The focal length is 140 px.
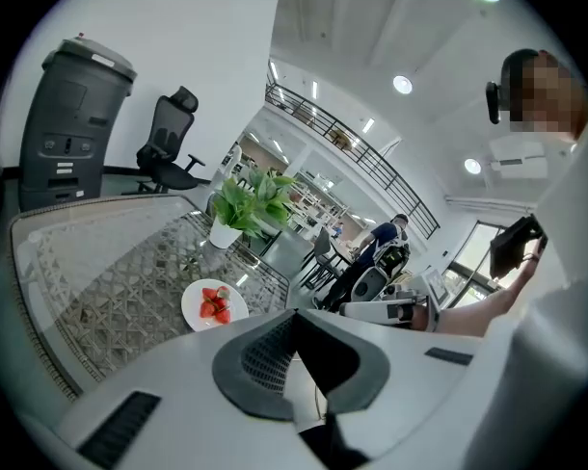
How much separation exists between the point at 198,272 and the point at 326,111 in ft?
18.68

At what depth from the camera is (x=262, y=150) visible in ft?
16.26

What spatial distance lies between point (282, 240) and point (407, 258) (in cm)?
227.7

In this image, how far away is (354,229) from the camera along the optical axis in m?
5.18

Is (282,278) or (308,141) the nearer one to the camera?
(282,278)

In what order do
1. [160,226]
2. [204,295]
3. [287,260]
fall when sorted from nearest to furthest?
[204,295]
[160,226]
[287,260]

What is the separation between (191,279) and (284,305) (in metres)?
0.30

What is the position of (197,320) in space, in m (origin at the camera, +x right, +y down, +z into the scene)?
(-0.190, 0.167, 0.228)

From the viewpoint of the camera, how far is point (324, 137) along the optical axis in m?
4.14

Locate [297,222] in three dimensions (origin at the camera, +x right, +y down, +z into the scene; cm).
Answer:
(10.5, -37.5, 448.7)

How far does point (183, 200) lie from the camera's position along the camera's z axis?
53.3 cm

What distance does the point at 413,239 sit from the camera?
4.15 m

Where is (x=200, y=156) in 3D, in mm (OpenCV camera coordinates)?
(-1540, -1321, 2019)

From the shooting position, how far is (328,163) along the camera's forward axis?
4325 mm

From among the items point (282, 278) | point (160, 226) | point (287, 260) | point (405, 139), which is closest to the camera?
point (160, 226)

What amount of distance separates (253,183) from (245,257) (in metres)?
0.29

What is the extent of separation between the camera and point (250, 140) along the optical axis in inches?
192.90

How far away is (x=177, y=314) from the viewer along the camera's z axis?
222mm

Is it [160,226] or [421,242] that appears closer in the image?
[160,226]

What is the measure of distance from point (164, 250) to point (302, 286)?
1.92m

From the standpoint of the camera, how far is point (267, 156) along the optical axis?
4980 millimetres

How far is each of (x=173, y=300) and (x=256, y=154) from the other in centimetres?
578.6

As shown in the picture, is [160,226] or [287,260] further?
[287,260]
